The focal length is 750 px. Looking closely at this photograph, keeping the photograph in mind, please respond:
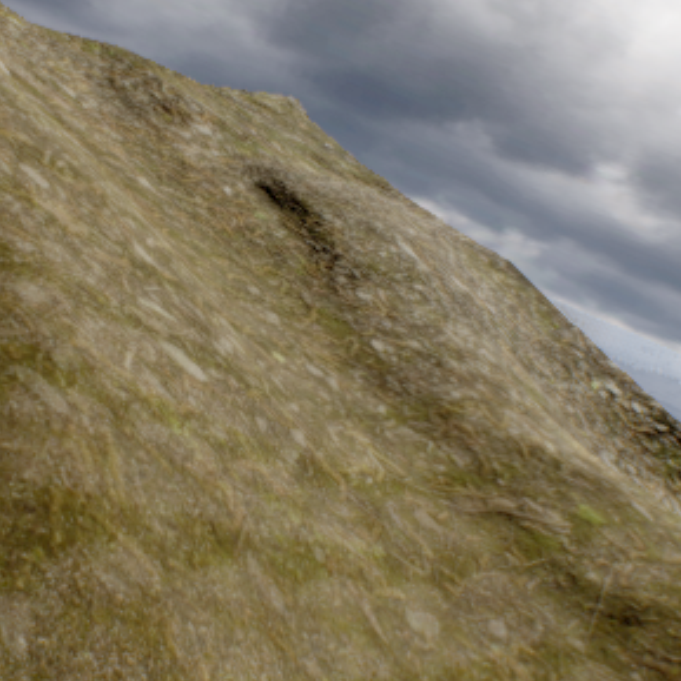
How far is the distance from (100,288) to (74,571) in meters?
8.34

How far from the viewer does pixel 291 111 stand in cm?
7187

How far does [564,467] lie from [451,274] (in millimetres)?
18184

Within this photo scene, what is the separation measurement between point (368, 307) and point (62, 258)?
17932 mm

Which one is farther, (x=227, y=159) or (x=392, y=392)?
(x=227, y=159)

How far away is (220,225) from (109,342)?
18.6m

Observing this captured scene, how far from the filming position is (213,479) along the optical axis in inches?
636

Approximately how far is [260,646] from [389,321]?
20.8 m

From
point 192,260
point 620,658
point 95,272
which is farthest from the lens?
point 192,260

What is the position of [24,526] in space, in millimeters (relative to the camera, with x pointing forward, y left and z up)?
(11363, 4906, -2862)

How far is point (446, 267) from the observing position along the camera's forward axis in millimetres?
45078

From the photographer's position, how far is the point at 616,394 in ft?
164

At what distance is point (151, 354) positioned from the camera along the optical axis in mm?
17847

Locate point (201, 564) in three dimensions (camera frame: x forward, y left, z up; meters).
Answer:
(13.92, 2.60, -4.01)

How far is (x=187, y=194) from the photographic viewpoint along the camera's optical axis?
34634 mm

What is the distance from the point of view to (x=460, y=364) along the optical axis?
33.2 meters

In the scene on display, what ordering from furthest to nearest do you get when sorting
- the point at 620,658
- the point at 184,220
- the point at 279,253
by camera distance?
the point at 279,253 > the point at 184,220 > the point at 620,658

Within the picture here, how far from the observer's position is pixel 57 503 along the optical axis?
11976 millimetres

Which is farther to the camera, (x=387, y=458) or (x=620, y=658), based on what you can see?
(x=387, y=458)

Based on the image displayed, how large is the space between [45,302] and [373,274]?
23.0 metres

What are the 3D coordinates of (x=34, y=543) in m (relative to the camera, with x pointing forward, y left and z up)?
(11.28, 4.71, -3.08)

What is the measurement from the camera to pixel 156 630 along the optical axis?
39.0 feet

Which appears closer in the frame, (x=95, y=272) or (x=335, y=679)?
(x=335, y=679)
